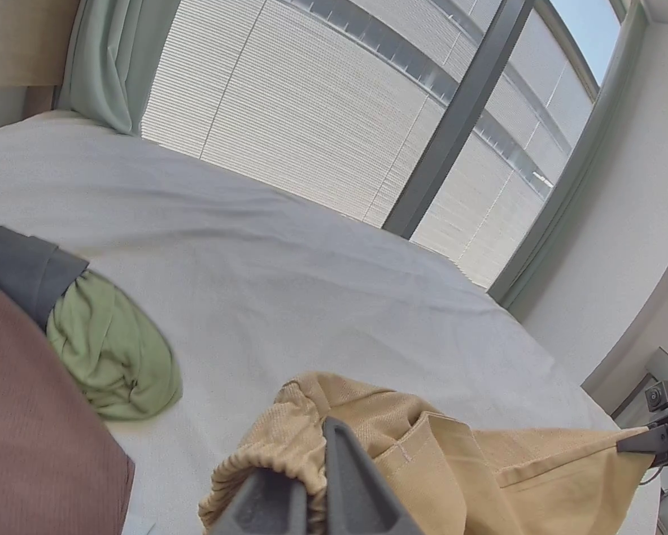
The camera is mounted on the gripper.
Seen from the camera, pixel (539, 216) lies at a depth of 169.2 centimetres.
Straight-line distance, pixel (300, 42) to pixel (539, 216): 172.2 centimetres.
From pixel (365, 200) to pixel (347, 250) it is 71.2 centimetres.
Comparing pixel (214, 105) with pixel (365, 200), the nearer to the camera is pixel (214, 105).
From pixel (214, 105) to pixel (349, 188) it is 71.4 centimetres.
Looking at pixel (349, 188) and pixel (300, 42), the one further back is pixel (349, 188).
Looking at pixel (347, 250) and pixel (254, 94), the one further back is pixel (254, 94).
